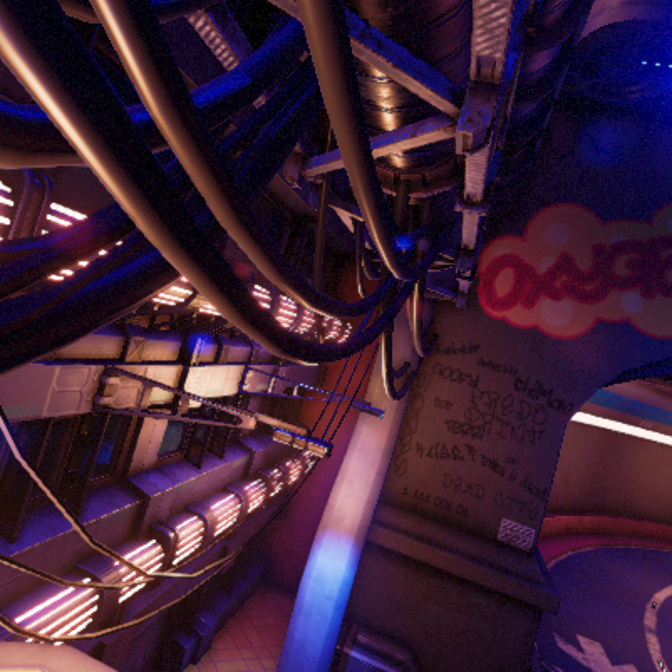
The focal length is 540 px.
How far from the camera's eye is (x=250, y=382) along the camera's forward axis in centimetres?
1263

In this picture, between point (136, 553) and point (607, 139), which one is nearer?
point (136, 553)

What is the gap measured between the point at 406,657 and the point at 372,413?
24.9ft

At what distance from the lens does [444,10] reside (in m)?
3.22

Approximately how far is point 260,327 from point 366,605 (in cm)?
1618

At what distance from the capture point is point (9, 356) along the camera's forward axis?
4.79 ft

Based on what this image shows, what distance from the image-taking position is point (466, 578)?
15481 mm

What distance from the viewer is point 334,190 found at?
7.05 metres

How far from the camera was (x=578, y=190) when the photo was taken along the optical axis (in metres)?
15.9

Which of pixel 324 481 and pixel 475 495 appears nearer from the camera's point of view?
pixel 475 495

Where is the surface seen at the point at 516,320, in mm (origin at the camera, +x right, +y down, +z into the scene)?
(5349, -543, 16164)

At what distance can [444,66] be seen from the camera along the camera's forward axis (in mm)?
3849

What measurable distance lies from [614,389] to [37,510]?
121 feet

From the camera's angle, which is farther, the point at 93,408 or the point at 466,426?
the point at 466,426

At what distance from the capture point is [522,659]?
15.4 m

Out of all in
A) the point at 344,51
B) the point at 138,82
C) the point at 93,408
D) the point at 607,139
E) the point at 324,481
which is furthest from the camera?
the point at 324,481

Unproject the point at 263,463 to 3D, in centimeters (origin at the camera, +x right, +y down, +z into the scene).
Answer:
(-206, 350, 1550)

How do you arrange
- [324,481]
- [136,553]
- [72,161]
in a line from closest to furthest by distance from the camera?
[72,161] → [136,553] → [324,481]

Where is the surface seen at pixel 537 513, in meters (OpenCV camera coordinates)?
(5.62, 4.88, 15.84)

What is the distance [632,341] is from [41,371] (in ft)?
49.3

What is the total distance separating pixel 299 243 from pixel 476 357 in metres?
6.39

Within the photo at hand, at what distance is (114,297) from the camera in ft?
6.01

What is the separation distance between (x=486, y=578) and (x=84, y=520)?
11391 mm
